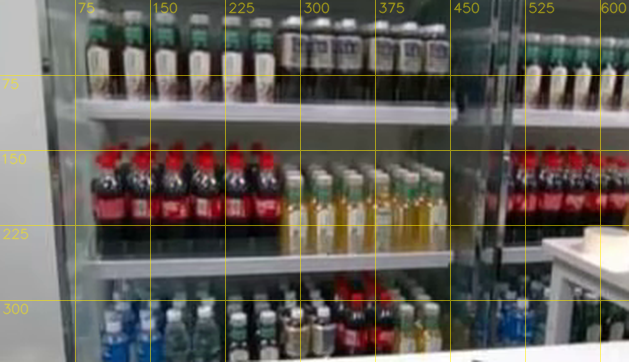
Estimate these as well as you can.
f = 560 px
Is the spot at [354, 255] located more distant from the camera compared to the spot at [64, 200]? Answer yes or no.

Yes

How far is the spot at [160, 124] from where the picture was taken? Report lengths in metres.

1.5 m

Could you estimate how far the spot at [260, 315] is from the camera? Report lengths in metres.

1.3 m

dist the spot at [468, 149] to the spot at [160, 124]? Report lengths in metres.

0.8 m

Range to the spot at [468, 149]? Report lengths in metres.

1.3 m

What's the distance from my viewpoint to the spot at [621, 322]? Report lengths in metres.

1.5 m

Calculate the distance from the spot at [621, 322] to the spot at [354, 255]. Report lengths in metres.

0.8 m

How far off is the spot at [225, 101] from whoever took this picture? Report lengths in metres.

1.3 m

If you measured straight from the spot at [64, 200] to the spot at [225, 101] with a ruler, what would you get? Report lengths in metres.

0.4 m

